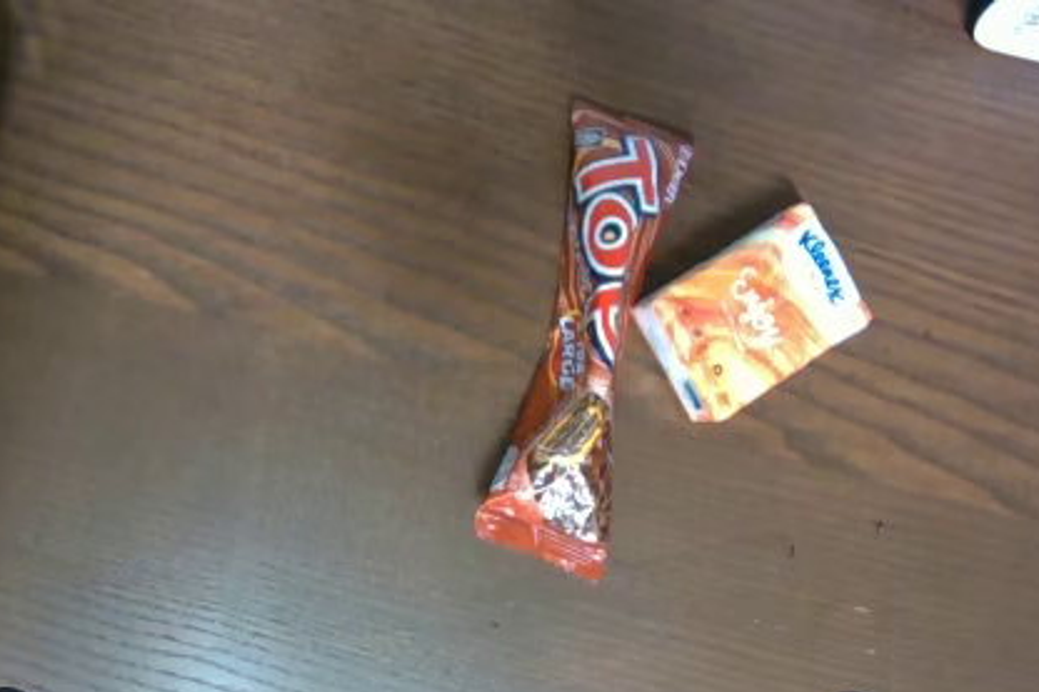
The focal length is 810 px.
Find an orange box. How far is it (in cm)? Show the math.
Pixel: (740, 323)
Opposite edges: (664, 371), (842, 260)
Size in pixels = √((842 − 664)² + (371 − 260)²) = 210 px
Real size ≈ 7.7 cm
Depth = focal length × real size ÷ size in pixels = 810 × 7.7 ÷ 210 = 29.7 cm
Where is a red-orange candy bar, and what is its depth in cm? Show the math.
Pixel: (545, 508)
Opposite edges: (537, 554), (640, 122)
Size in pixels = √((640 − 537)² + (554 − 122)²) = 444 px
Real size ≈ 17.0 cm
Depth = focal length × real size ÷ size in pixels = 810 × 17.0 ÷ 444 = 31.0 cm
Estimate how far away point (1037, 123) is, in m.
0.333
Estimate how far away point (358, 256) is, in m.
0.323
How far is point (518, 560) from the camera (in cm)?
32.7
